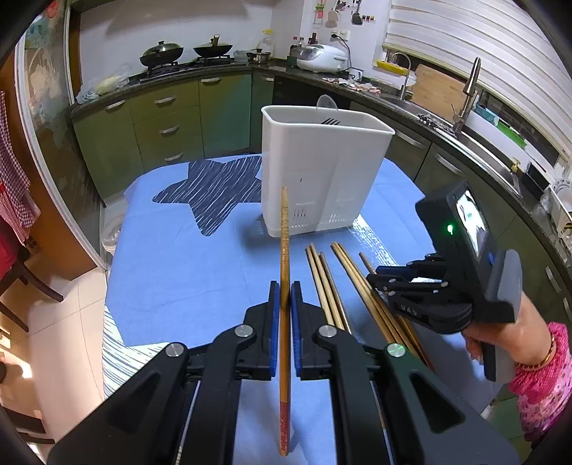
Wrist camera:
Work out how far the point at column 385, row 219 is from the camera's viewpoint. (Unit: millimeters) 345
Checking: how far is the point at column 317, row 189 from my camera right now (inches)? 9.6
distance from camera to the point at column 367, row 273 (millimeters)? 271
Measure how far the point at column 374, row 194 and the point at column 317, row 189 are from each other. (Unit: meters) 0.198
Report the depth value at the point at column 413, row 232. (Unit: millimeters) 332
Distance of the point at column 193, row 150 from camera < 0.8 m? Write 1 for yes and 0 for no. 0
